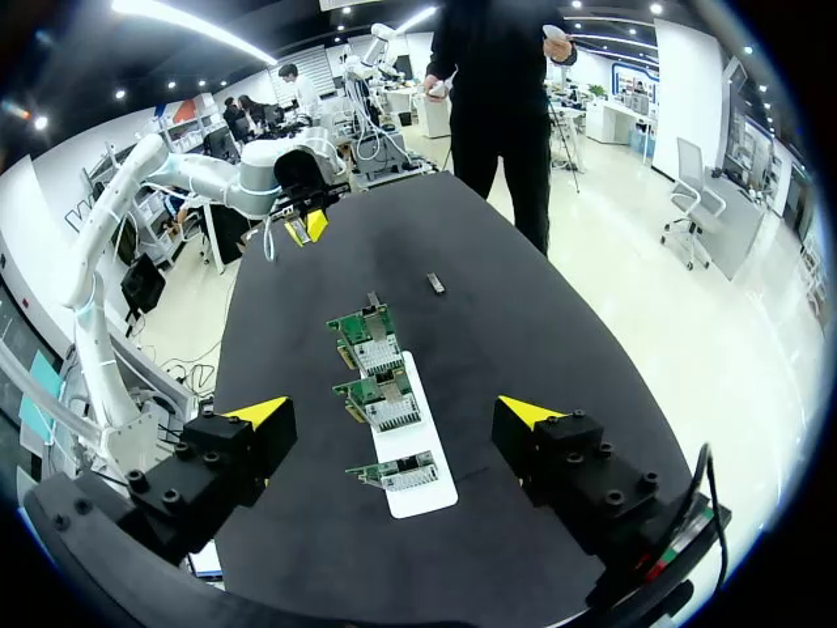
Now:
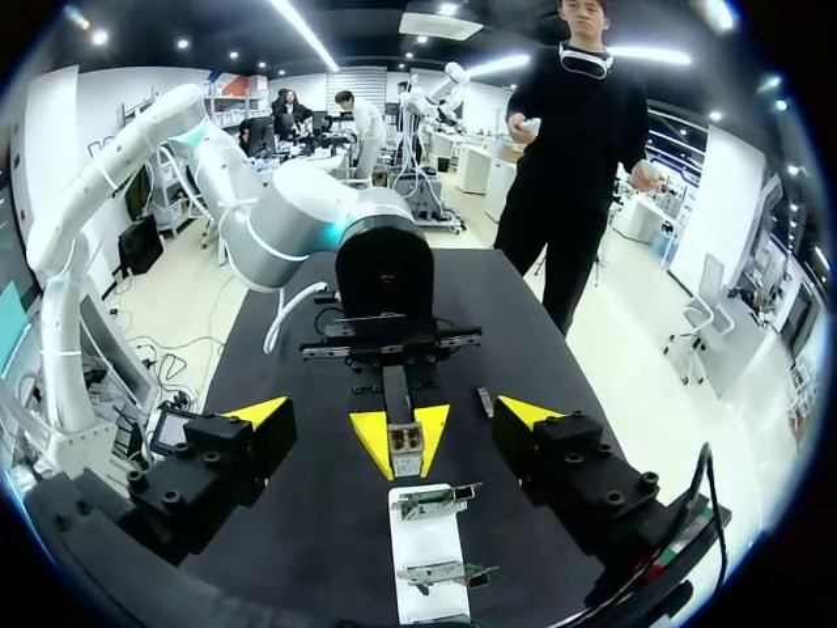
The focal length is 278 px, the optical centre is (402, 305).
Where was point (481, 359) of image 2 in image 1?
[431, 255]
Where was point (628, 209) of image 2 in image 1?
[595, 115]
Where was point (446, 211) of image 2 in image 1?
[415, 159]
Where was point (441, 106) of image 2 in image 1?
[380, 66]
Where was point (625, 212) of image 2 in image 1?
[593, 118]
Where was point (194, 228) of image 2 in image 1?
[189, 249]
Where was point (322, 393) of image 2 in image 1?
[305, 314]
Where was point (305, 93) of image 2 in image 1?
[254, 93]
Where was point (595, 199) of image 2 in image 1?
[532, 105]
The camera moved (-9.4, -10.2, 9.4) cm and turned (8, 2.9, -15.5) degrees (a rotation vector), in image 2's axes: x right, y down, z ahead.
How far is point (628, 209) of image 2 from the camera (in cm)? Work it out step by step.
Same point in image 1: (595, 115)
Lens distortion: too large to triangulate
Estimated depth ≈ 317.2 cm
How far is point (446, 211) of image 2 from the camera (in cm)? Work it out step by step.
Same point in image 1: (415, 159)
Lens distortion: too large to triangulate
Estimated depth ≈ 272.9 cm
